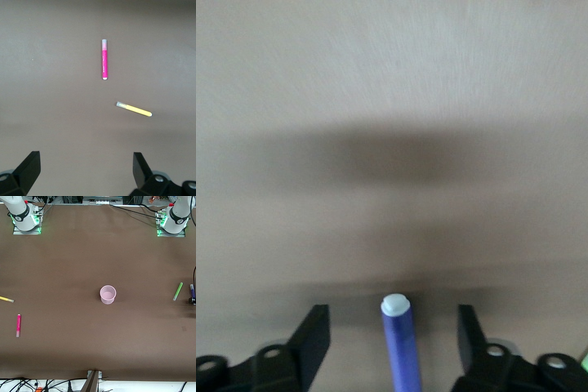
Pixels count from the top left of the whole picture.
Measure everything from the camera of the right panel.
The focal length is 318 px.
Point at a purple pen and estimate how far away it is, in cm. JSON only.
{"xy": [399, 342], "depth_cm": 17.1}
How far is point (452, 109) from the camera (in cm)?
14.6
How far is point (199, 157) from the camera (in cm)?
15.3
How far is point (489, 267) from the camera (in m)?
0.168
